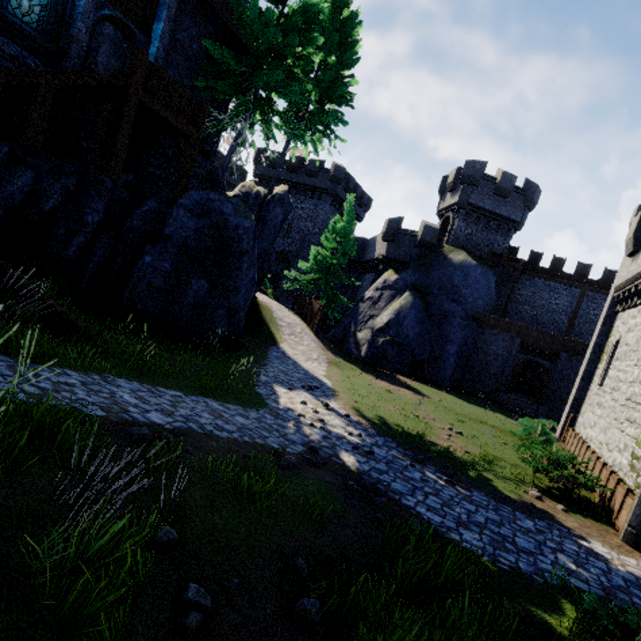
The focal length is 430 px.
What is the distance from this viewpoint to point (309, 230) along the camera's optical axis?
4980cm

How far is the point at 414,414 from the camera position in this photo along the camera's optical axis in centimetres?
1764

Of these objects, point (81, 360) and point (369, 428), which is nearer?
point (81, 360)

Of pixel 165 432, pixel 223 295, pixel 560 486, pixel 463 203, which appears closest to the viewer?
pixel 165 432

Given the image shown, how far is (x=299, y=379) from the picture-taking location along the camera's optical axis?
18.0 meters

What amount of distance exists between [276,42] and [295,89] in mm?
3144

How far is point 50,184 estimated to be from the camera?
1455cm

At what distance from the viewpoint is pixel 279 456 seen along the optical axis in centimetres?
859

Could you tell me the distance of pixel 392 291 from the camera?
33.4 meters

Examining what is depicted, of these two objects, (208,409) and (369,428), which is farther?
(369,428)

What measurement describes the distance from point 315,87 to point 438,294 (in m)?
15.9

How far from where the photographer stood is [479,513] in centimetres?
919

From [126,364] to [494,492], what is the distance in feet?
33.4

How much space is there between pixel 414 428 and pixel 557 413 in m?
18.6

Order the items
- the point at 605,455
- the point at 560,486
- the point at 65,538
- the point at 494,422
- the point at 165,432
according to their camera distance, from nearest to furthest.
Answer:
the point at 65,538
the point at 165,432
the point at 560,486
the point at 605,455
the point at 494,422

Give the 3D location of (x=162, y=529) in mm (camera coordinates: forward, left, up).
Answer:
(4470, 1637, -2197)

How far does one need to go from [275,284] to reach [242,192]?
27.0 metres

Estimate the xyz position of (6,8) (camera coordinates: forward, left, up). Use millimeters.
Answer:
(14356, 9268, 9156)

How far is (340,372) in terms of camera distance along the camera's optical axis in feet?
75.0

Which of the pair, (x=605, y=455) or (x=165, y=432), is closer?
(x=165, y=432)

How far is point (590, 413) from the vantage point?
18842 mm

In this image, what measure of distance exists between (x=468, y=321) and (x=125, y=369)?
25.7 metres

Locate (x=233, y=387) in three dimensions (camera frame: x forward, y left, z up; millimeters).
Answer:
(13581, 2687, -2143)
